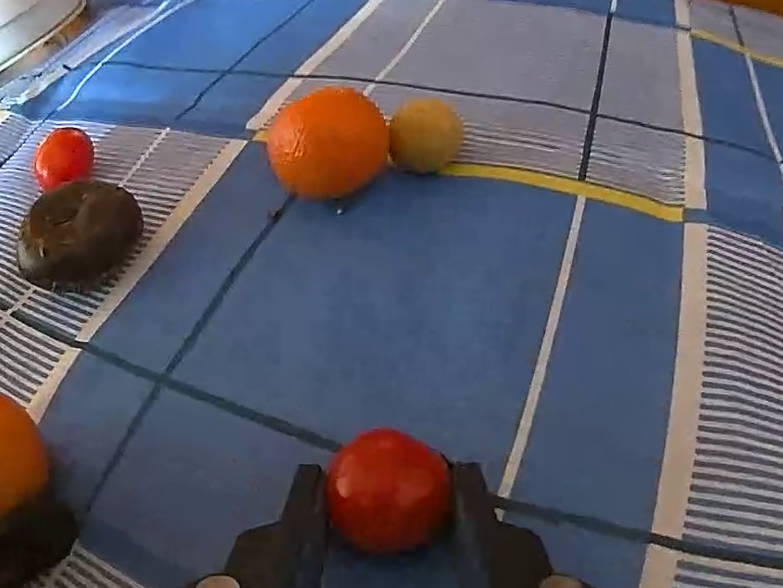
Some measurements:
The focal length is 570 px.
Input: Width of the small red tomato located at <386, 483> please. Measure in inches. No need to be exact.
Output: Looks like 1 in.
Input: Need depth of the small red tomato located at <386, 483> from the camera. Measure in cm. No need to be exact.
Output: It's about 11 cm away.
